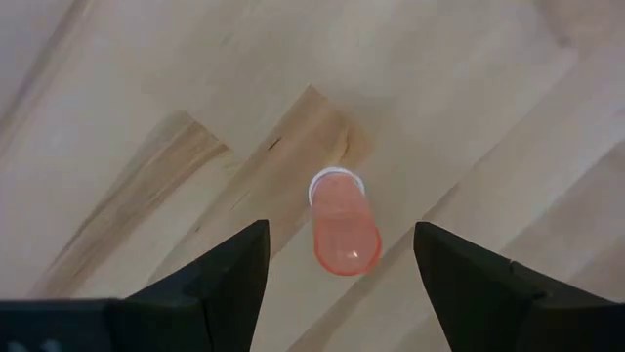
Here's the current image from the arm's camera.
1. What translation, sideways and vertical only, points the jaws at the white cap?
You'd go 0.1 inches left and 0.2 inches up.
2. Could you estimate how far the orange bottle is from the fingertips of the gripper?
I'd put it at 0.4 inches.
